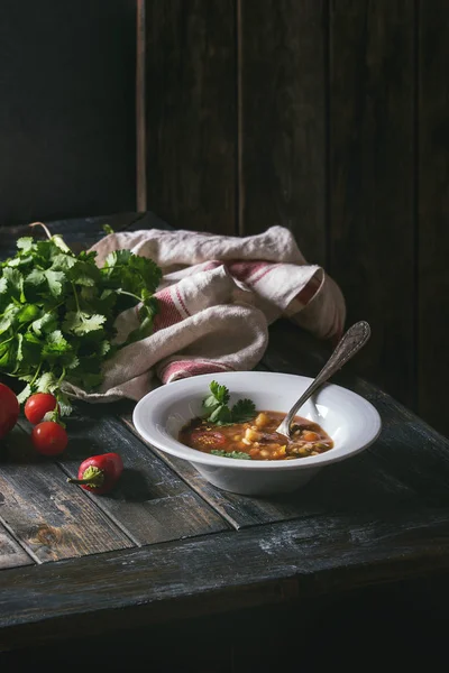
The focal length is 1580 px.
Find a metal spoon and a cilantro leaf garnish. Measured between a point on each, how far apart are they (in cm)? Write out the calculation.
Metal spoon: pixel (330, 368), depth ≈ 147.9 cm
Cilantro leaf garnish: pixel (222, 408), depth ≈ 146.1 cm
Difference in the image plane ≈ 10.7 cm
Depth difference = 147.9 - 146.1 = 1.8 cm
Distance = √(difference in the image plane² + depth difference²) = √(10.7² + 1.8²) = 10.9 cm
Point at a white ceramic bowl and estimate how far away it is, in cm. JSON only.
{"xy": [269, 396], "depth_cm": 149.4}
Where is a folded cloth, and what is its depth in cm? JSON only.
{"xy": [213, 306], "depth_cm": 170.3}
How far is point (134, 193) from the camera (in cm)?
230.8
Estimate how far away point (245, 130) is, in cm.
226.9
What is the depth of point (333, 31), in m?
2.261
